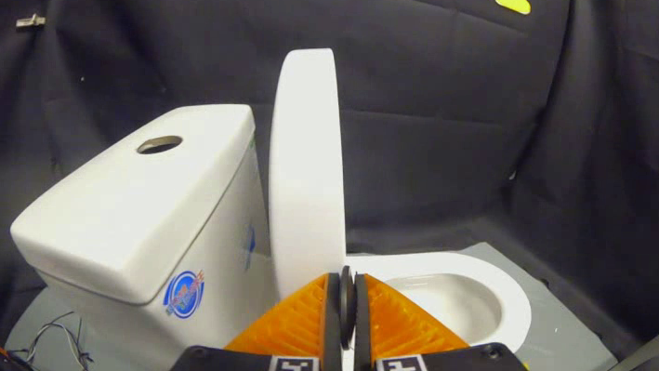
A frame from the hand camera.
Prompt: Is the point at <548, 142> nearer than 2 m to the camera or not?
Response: Yep.

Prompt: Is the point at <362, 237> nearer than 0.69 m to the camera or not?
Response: Nope.

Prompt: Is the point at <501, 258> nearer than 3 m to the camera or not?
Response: Yep.

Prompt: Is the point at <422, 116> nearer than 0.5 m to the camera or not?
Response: Nope.

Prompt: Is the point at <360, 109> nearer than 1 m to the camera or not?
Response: Yep.

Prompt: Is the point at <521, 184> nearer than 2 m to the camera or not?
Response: Yep.

